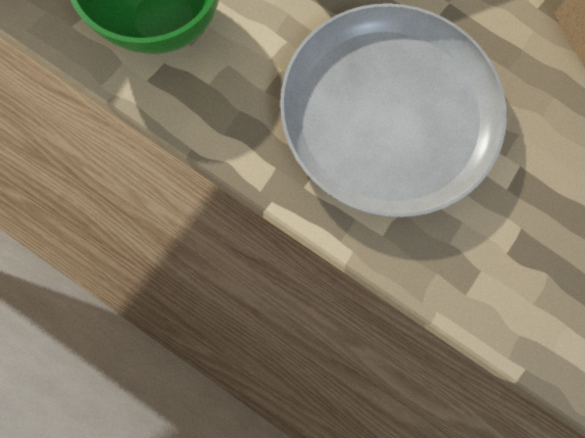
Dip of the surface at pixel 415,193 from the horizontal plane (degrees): 1°
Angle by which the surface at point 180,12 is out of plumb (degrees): 90°
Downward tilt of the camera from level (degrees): 79°
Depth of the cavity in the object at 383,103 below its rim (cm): 1.3 cm
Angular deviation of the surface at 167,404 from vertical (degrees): 0°
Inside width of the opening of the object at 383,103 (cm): 14.6 cm
